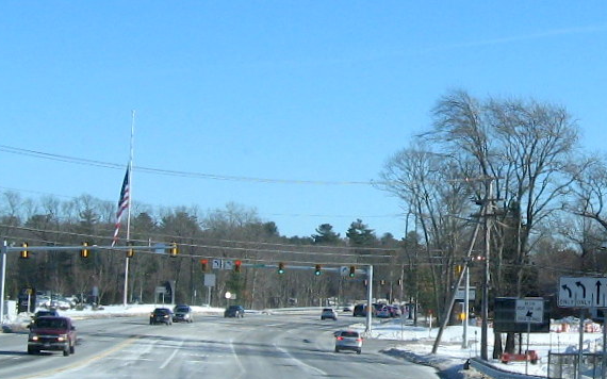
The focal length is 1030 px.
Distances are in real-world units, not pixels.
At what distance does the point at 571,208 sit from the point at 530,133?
6.04m

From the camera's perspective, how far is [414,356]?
63.4 metres

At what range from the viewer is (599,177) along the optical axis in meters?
74.9

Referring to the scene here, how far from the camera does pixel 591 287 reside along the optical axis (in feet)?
105

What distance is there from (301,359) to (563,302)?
25477 millimetres

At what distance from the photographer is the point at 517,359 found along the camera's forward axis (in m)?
59.7

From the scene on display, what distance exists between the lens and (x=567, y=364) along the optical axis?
38597mm

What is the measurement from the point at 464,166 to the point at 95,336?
28191 millimetres

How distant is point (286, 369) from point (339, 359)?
15.1 m

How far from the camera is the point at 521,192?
72.1 m

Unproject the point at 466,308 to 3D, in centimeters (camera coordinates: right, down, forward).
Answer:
(1101, 799, 6896)

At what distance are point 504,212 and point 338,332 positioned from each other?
15.4 metres

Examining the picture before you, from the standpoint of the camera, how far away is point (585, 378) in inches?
1474

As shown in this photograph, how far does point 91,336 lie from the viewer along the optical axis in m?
69.1

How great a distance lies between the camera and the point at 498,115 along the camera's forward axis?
7268 centimetres

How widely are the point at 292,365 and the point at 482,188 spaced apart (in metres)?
27.0

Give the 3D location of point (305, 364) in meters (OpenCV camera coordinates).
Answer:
(0.08, 8.68, 50.84)

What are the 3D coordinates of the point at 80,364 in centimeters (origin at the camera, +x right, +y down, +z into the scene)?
(-893, 702, 4135)
